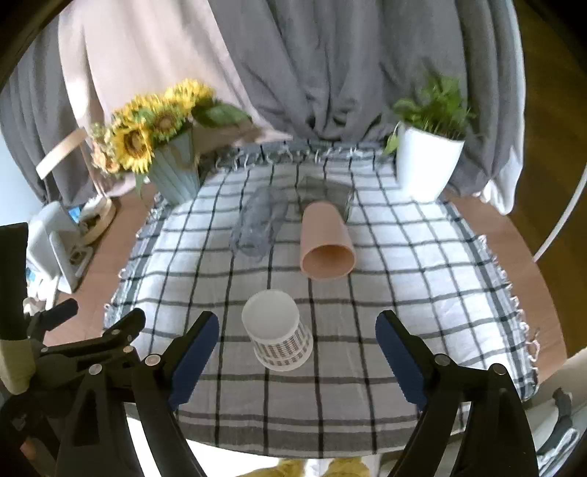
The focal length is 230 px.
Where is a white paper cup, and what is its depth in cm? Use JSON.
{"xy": [277, 335], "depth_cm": 18.4}
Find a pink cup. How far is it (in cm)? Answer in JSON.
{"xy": [325, 243], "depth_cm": 26.9}
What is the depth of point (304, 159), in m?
0.525
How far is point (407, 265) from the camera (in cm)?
32.0
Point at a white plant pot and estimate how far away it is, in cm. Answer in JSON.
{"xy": [427, 161], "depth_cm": 34.3}
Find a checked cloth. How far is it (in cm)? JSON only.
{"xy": [404, 294], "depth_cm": 29.1}
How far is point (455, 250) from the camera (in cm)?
32.8
